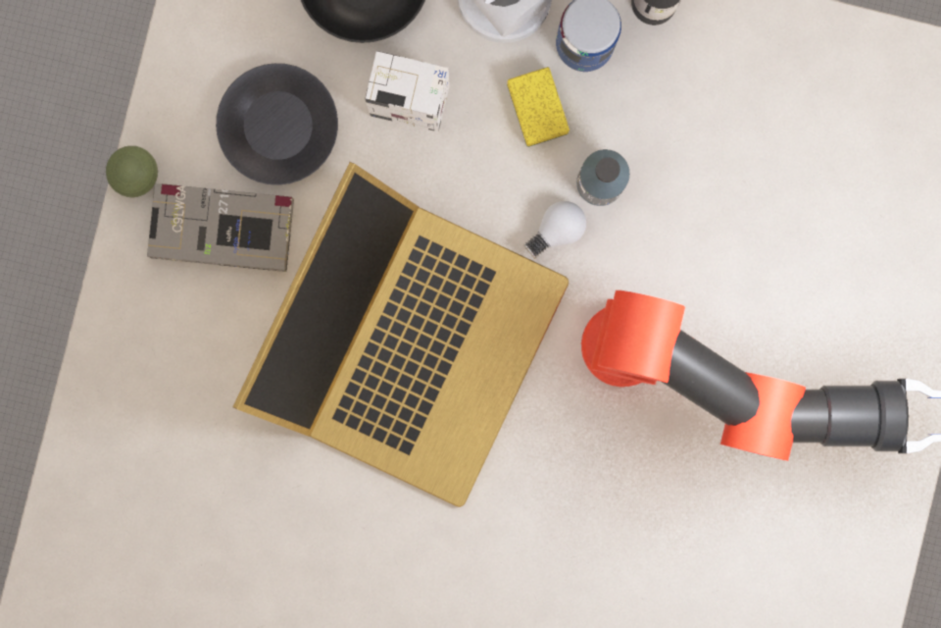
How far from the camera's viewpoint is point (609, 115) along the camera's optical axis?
2815mm

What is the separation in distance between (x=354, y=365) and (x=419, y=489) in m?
0.180

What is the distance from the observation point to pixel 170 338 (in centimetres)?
280.0

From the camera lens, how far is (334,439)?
2.783 meters

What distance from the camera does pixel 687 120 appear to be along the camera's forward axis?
9.235 ft

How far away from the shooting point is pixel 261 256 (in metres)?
2.769

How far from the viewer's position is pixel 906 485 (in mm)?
2795

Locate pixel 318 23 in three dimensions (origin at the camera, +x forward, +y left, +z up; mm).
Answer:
(2774, 196, 374)

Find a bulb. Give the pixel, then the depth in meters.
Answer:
(558, 228), 2.754 meters

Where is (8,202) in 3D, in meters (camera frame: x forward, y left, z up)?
(3.437, 0.736, 0.177)

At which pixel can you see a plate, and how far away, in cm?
(276,124), 280.9 cm

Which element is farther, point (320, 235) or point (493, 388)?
point (493, 388)

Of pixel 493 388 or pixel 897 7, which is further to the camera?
pixel 897 7

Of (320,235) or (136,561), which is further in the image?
(136,561)

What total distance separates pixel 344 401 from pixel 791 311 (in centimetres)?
59.2

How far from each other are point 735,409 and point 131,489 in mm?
813

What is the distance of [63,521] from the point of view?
2.789m

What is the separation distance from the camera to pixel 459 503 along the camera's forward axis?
9.121 ft

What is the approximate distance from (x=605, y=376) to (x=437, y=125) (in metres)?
0.385
